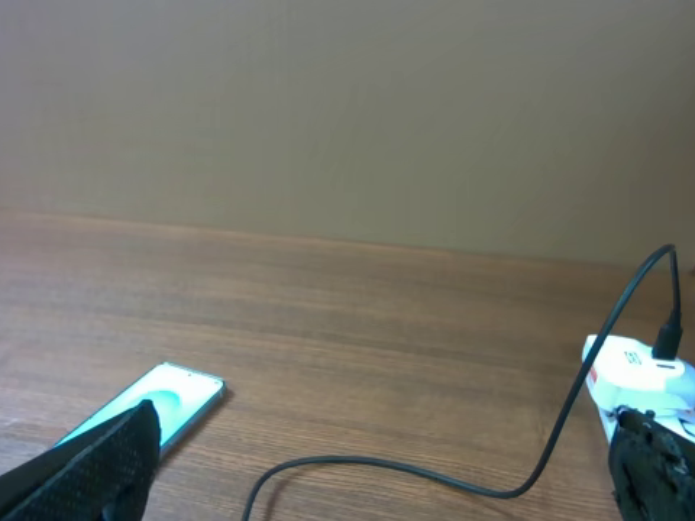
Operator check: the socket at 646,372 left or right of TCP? The socket at 646,372 lies to the gripper's right.
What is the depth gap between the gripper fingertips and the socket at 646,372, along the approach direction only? Depth-wise, along the approach, the socket at 646,372 lies in front of the fingers by 7.5 inches.
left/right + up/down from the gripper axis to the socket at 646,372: To center the socket at 646,372 on the tool axis, the gripper moves 7.0 inches right and 5.3 inches down.
